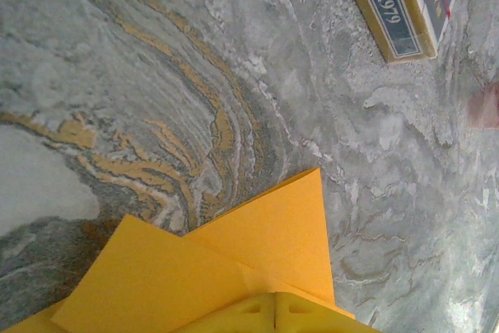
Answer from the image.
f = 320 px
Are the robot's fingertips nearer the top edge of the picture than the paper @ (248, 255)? no
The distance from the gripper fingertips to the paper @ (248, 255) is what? about 2.1 centimetres
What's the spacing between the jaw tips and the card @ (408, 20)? about 10.4 centimetres
